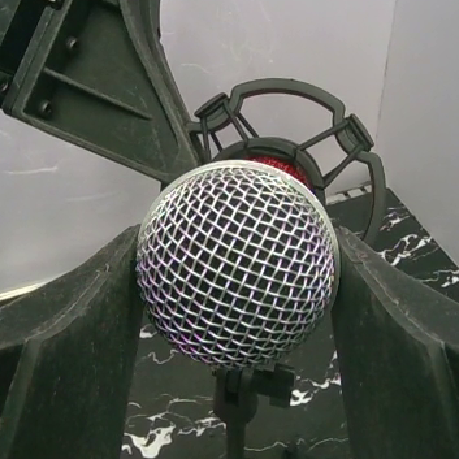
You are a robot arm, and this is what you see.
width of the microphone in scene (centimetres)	4.7
